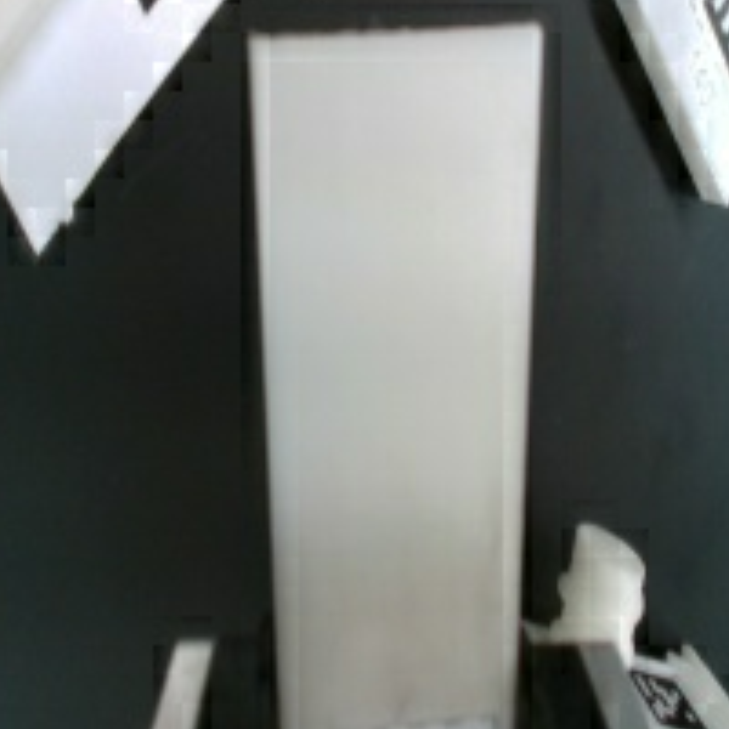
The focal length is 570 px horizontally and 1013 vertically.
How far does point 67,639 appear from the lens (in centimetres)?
19.7

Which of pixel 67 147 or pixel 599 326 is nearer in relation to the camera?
pixel 67 147

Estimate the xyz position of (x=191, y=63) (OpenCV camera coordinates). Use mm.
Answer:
(-53, -51, 176)

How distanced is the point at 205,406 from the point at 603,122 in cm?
14.2

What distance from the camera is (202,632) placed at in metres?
0.202

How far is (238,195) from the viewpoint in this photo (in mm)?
183

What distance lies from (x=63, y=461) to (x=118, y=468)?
17 millimetres

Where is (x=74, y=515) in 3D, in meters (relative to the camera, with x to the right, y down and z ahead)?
(-0.096, 0.028, 0.191)

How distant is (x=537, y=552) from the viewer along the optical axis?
21.1 centimetres

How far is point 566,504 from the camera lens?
0.210 m

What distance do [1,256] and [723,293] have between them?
239 mm

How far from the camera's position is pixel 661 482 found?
212mm

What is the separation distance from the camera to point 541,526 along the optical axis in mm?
210

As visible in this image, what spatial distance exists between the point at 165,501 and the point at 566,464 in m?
0.141

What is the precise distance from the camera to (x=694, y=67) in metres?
0.179

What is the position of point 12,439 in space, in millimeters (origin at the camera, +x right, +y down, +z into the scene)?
(-113, 14, 186)

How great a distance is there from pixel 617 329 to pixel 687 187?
0.035m

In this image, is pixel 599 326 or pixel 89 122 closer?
pixel 89 122

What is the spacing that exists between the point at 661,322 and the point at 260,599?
15.1 centimetres

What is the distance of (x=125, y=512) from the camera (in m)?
0.193
